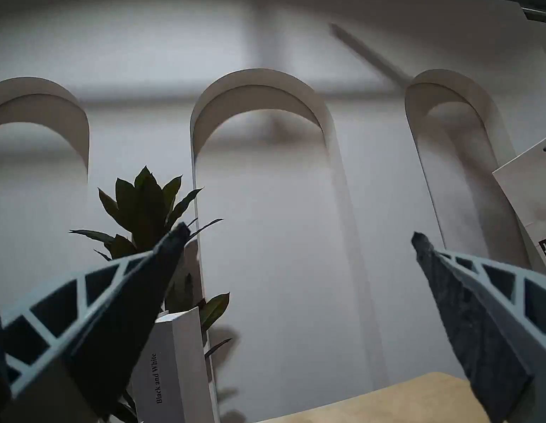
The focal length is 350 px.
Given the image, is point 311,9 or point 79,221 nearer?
point 79,221

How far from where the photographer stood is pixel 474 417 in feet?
1.716

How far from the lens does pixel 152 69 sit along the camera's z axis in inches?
70.50

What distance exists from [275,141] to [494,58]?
185.5 cm

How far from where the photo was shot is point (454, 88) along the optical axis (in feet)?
7.547

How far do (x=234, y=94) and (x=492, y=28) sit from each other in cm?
219.4

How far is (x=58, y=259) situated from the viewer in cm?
168.9

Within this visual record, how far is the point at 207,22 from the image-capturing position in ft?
6.284

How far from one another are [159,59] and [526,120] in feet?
8.200

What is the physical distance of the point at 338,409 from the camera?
27.94 inches

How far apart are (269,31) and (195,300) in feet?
5.161

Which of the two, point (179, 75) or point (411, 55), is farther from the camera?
point (411, 55)

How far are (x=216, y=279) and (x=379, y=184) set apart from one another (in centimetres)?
100.1

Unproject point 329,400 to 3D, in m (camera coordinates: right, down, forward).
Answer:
(0.277, 0.965, 1.764)

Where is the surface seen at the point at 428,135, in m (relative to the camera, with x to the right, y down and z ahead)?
(1.065, -0.499, 2.221)

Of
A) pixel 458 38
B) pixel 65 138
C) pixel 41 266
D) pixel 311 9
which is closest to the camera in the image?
pixel 41 266

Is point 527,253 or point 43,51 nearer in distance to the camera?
point 43,51

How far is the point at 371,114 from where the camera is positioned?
6.412 ft

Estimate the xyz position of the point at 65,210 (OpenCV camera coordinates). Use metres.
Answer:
(-1.060, 0.011, 1.747)

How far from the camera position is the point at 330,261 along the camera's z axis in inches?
75.70

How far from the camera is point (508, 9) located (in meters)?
2.456

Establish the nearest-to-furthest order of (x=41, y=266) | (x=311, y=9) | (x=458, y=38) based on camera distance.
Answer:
(x=41, y=266), (x=311, y=9), (x=458, y=38)

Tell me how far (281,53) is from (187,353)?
1930 millimetres
